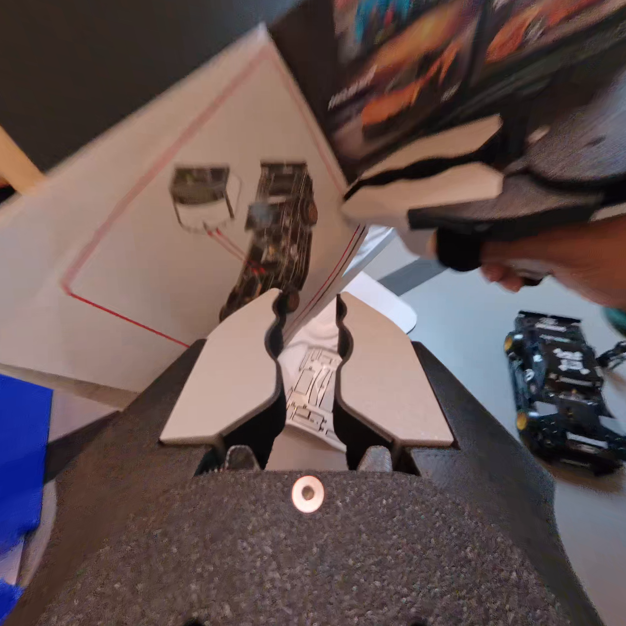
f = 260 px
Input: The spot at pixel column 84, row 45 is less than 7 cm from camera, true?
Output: no
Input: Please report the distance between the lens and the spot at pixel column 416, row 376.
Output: 8.0 cm
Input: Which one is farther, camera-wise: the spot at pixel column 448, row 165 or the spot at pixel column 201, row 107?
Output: the spot at pixel column 448, row 165
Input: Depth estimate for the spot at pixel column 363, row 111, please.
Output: 15.7 cm
